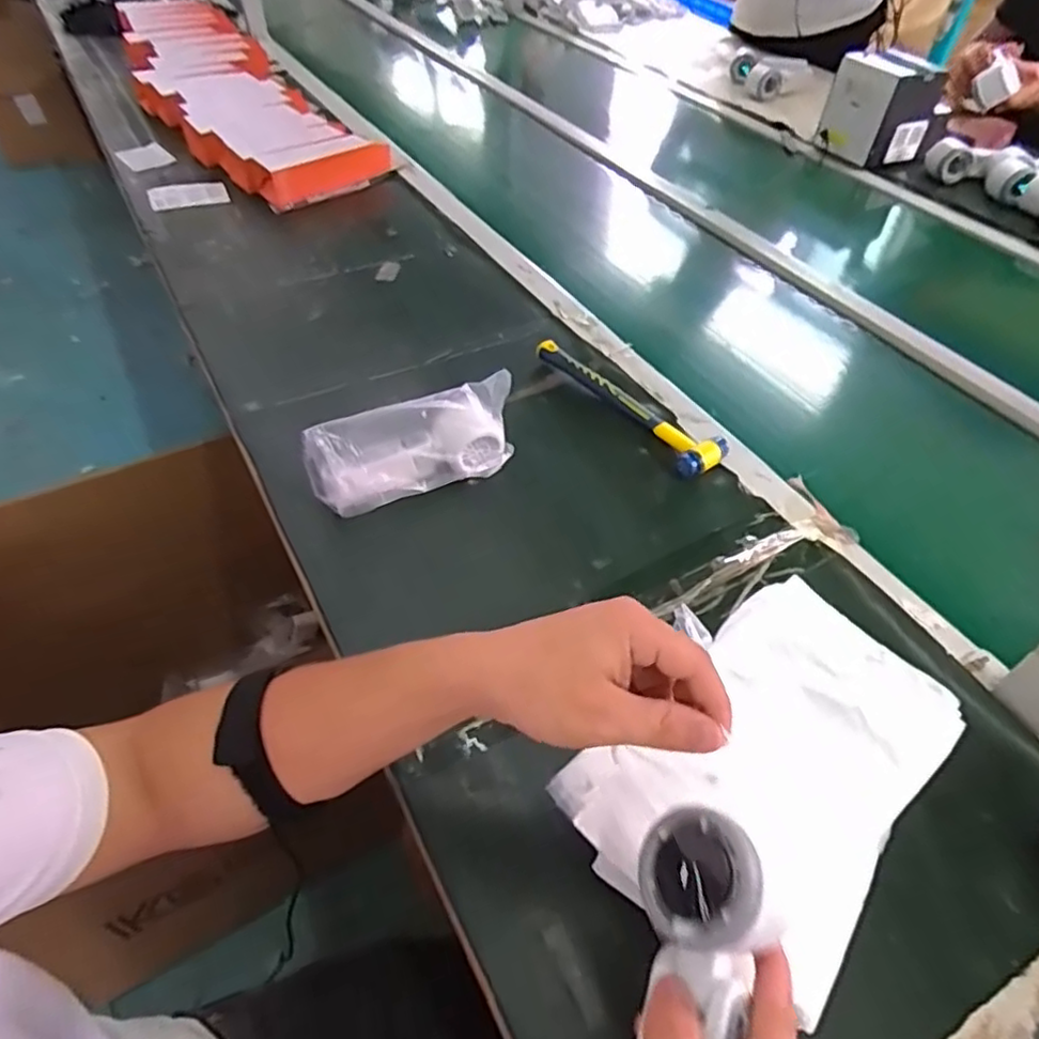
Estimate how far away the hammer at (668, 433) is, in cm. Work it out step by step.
Edges: (537, 354), (723, 459)
Physical size across the line of sight ~ 22.6 cm
Apparent size = sqrt((723 - 537)**2 + (459 - 354)**2) = 214 px
Focal length ~ 680 px
Distance from the camera = focal length * physical size / apparent size = 680 * 22.6 / 214 = 71.8 cm
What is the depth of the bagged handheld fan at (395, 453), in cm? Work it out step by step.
Edges: (302, 458), (508, 396)
Physical size across the line of sight ~ 19.5 cm
Apparent size = sqrt((508 - 302)**2 + (458 - 396)**2) = 215 px
Distance from the camera = focal length * physical size / apparent size = 680 * 19.5 / 215 = 61.7 cm
